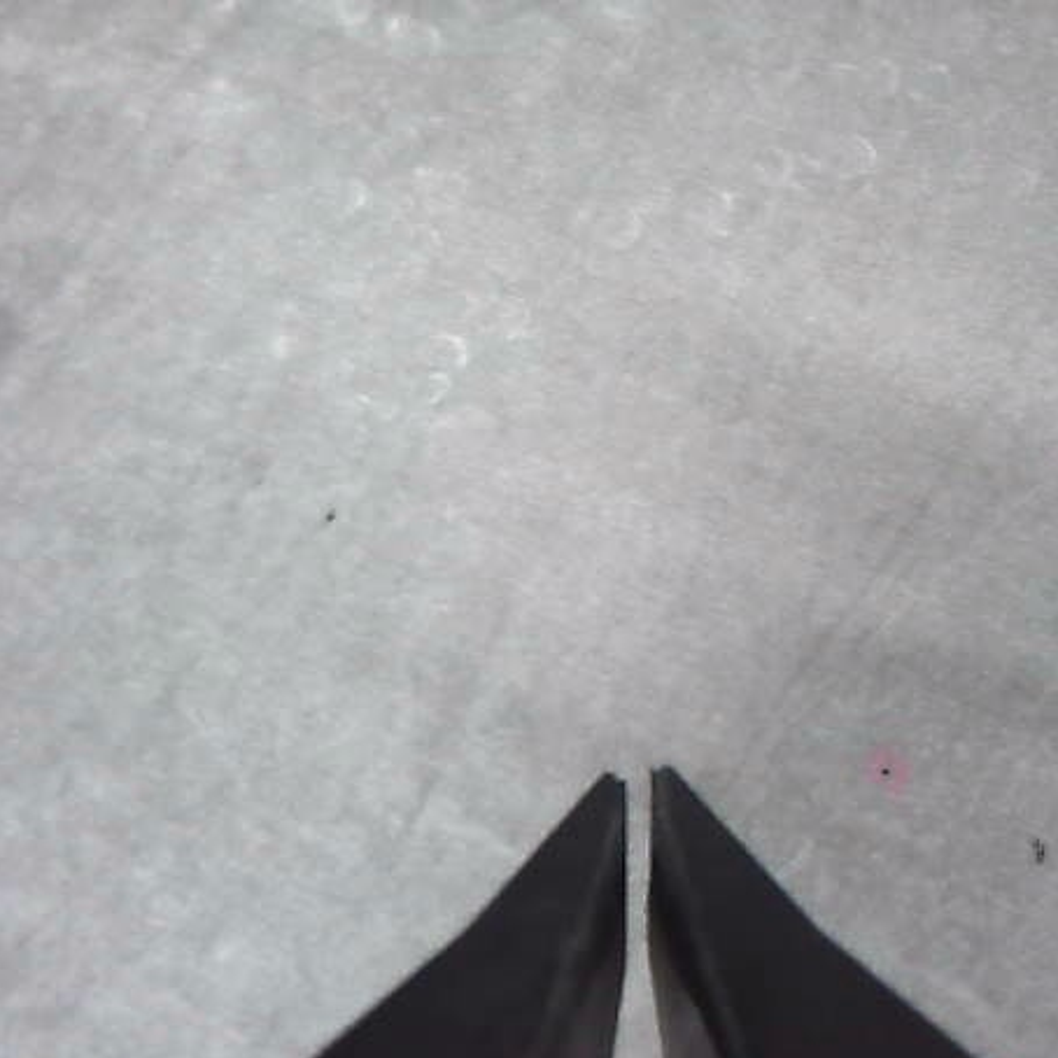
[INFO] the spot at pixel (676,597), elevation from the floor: 0 millimeters
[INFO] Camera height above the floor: 256 millimeters
